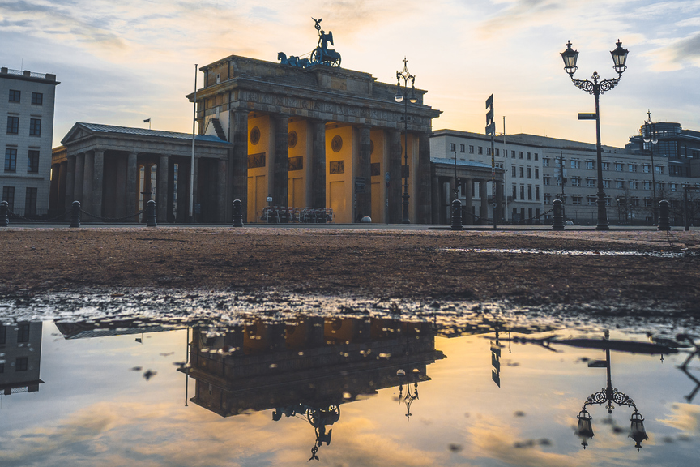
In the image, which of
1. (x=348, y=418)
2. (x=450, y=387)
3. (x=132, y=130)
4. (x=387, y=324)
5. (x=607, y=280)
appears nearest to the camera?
(x=348, y=418)

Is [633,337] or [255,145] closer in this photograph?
[633,337]

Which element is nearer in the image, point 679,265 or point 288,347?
point 288,347

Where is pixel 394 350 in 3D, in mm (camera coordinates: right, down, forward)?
(210, 565, 2860)

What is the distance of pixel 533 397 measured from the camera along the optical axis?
2126 millimetres

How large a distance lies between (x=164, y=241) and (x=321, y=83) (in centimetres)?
4618

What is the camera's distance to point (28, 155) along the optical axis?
58374mm

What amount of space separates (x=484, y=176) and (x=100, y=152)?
43585 mm

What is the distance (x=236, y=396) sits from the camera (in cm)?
211

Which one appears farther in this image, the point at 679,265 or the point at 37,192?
the point at 37,192

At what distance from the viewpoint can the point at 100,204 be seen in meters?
46.2

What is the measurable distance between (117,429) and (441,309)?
2.83 meters

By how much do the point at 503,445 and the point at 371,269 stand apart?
523 cm

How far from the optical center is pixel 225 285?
552 cm

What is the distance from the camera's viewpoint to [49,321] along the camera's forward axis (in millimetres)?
3614

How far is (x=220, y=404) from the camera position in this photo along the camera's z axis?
2.02 m

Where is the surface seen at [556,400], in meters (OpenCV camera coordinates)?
(0.72, 0.58, 2.10)

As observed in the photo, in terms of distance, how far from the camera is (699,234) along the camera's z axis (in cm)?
1722

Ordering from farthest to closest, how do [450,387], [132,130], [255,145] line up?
[255,145], [132,130], [450,387]

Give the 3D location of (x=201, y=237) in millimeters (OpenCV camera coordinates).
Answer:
(-3632, 102, 13945)

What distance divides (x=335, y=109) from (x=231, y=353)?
179ft

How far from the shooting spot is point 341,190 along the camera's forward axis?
193ft

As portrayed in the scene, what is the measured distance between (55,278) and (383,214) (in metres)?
53.7
